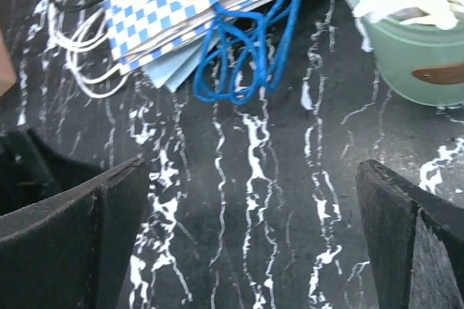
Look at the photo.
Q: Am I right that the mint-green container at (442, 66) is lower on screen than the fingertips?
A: no
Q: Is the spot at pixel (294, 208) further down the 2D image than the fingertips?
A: yes
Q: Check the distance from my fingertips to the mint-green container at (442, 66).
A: 146mm
